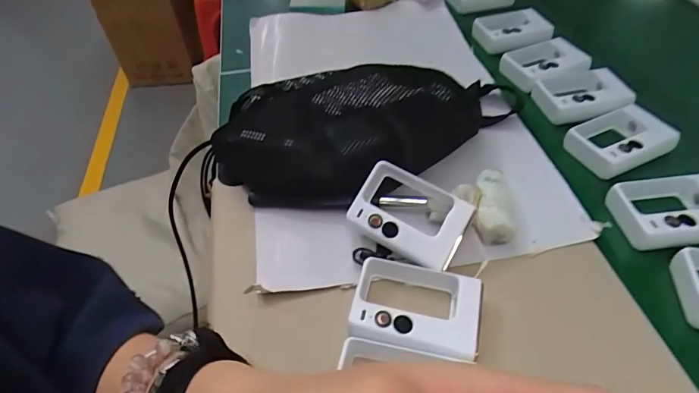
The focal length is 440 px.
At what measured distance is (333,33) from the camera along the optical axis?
79.4cm

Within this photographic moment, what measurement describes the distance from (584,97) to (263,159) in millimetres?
391

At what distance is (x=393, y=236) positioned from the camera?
1.218ft

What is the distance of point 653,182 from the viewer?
0.433 m

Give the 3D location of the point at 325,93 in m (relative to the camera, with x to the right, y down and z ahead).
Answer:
(-0.024, -0.103, 0.437)

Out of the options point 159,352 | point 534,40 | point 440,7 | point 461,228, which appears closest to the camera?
point 159,352

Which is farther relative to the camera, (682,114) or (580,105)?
(682,114)

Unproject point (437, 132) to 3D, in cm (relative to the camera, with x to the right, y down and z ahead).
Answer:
(8.6, -6.2, 42.6)

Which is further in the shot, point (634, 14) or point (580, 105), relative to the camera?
point (634, 14)

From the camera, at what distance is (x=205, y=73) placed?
3.361 feet

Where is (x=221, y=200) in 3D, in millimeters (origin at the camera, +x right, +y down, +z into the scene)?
(-138, 5, 472)

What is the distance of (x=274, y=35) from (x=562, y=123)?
52.4 centimetres

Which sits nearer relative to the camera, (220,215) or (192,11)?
(220,215)

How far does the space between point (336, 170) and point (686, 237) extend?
316mm

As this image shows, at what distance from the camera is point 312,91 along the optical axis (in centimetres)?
44.5

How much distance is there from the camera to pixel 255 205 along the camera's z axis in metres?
0.435

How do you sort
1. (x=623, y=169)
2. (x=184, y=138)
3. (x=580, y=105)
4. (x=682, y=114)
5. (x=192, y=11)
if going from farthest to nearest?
(x=192, y=11)
(x=184, y=138)
(x=682, y=114)
(x=580, y=105)
(x=623, y=169)

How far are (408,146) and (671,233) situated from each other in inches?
9.60

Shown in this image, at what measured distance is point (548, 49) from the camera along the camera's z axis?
0.622 metres

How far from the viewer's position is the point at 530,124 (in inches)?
20.56

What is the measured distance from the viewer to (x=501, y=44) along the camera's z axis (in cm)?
65.4

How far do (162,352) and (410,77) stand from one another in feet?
1.228

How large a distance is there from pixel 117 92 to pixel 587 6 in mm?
2039
